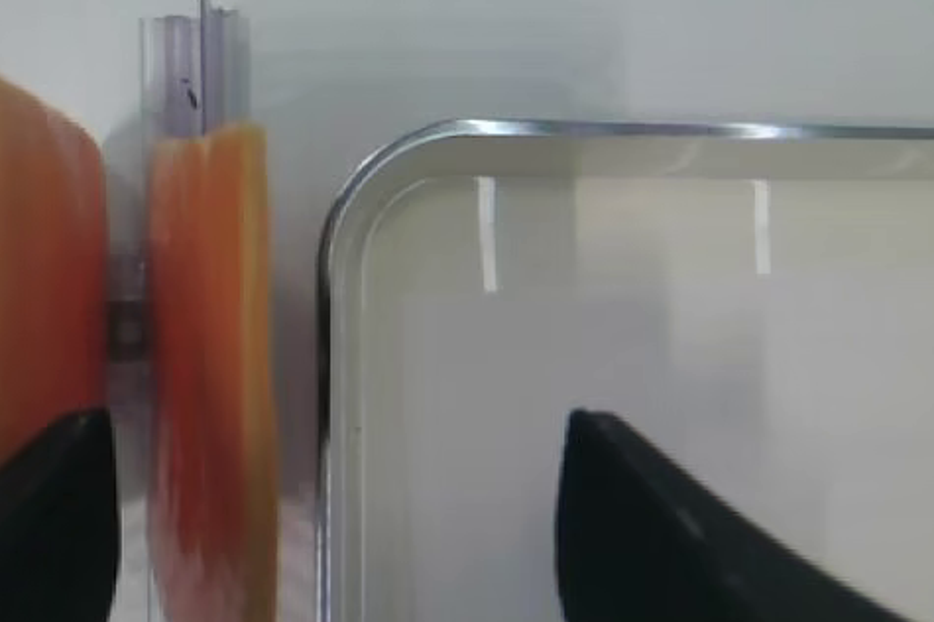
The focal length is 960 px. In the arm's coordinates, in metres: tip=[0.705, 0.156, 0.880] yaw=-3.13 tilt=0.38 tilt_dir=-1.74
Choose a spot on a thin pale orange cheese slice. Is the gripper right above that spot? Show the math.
Thin pale orange cheese slice: pixel (215, 504)
Spot straight below the gripper: (305, 356)
Gap right in the picture ~ -0.016 m
Gap up in the picture ~ -0.009 m
Picture right, in the arm's axes = (cos(yaw), sin(yaw)) = (cos(-3.13), sin(-3.13)) = (-1.000, -0.012)
Picture up, in the arm's axes = (-sin(yaw), cos(yaw)) = (0.012, -1.000)
Move = gap right * picture right + gap up * picture up = -0.016 * (-1.000, -0.012) + (-0.009) * (0.012, -1.000) = (0.016, 0.009) m
Goal = tip + move = (0.705, 0.156) + (0.016, 0.009) = (0.721, 0.165) m
Length of the move = sqrt(0.016**2 + 0.009**2) = 0.018 m
Lined up (within 0.02 m)? 0.018 < 0.02, so yes
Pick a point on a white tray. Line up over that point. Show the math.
White tray: pixel (738, 288)
Spot straight below the gripper: (305, 356)
Gap right in the picture ~ 0.097 m
Gap up in the picture ~ 0.015 m
Picture right, in the arm's axes = (cos(yaw), sin(yaw)) = (cos(-3.13), sin(-3.13)) = (-1.000, -0.012)
Picture up, in the arm's axes = (-sin(yaw), cos(yaw)) = (0.012, -1.000)
Move = gap right * picture right + gap up * picture up = 0.097 * (-1.000, -0.012) + 0.015 * (0.012, -1.000) = (-0.097, -0.016) m
Goal = tip + move = (0.705, 0.156) + (-0.097, -0.016) = (0.608, 0.140) m
Length of the move = sqrt((-0.097)**2 + (-0.016)**2) = 0.098 m
Lined up already (within 0.02 m)? 0.098 >= 0.02, so no
